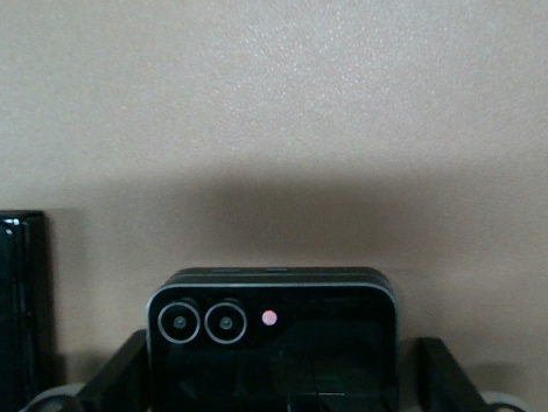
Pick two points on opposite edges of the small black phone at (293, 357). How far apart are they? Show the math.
True size ≈ 6.9 cm
Edge pixels: (149, 357), (395, 357)
Size in the image = 395 − 149 = 246 px
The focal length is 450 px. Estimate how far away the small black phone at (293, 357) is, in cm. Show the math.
Depth = focal length × true size ÷ size in the image = 450 × 6.9 ÷ 246 = 12.6 cm
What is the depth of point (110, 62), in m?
0.135
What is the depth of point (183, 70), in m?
0.135
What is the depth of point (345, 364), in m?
0.125
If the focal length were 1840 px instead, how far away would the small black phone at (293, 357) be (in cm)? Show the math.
Depth = focal length × true size ÷ size in the image = 1840 × 6.9 ÷ 246 = 51.6 cm
